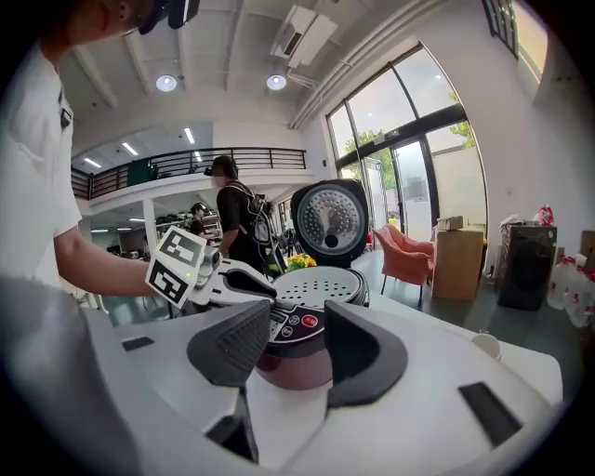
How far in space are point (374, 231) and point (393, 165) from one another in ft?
7.083

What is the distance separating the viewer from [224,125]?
3.824 m

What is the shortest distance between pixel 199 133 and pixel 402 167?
7341 mm

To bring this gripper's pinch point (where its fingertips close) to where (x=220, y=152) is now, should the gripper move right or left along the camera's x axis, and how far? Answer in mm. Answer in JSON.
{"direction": "left", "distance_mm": 2514}

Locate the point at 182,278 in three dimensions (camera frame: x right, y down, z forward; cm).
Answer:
(-14.6, 5.6, 14.3)

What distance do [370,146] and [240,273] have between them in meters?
4.013

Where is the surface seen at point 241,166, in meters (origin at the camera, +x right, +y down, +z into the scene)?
(-1.886, -2.196, 4.181)

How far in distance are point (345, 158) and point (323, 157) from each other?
0.790 meters

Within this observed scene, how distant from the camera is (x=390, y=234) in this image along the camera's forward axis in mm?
1836

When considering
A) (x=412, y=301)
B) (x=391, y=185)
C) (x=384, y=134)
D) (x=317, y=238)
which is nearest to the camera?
(x=317, y=238)

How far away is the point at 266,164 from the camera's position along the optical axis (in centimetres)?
452.0

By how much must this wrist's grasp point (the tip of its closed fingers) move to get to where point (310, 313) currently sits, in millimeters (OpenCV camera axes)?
(25, 73, 97)

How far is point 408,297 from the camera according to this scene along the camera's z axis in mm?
1538

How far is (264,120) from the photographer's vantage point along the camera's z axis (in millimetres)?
4320

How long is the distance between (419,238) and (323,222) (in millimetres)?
3215

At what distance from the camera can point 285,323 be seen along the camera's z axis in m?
0.199

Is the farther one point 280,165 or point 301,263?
point 280,165

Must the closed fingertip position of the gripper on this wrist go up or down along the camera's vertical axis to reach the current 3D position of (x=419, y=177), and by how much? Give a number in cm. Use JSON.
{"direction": "up", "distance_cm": 119.5}

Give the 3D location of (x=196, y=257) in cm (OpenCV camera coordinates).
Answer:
(-14.9, 3.4, 17.8)

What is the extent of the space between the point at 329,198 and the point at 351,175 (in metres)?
4.063

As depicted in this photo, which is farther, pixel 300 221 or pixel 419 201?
pixel 419 201

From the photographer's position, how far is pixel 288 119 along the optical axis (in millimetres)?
4670

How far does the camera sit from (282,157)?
4.716m

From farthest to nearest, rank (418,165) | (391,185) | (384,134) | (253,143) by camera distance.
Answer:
(253,143) → (391,185) → (384,134) → (418,165)

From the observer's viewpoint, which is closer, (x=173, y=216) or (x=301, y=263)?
(x=301, y=263)

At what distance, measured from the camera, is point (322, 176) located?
4481 millimetres

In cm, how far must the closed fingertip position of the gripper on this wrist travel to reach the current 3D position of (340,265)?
38.8
